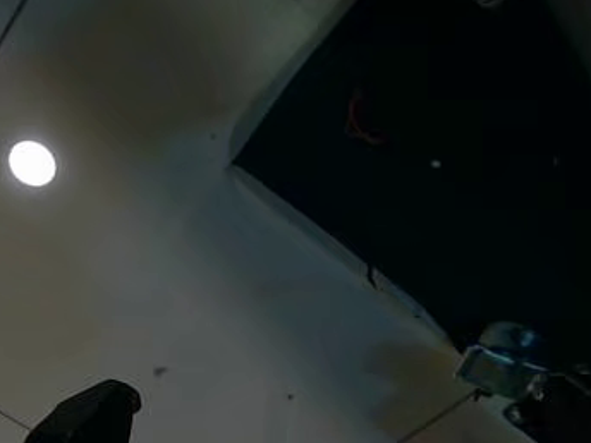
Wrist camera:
estimated depth of the point at (346, 14): 59.2 cm
measured depth of the point at (385, 277): 70.1 cm
the point at (329, 395) distance from viewpoint: 78.9 cm
the point at (329, 406) range from camera: 79.6 cm
the point at (248, 103) depth estimate: 62.9 cm
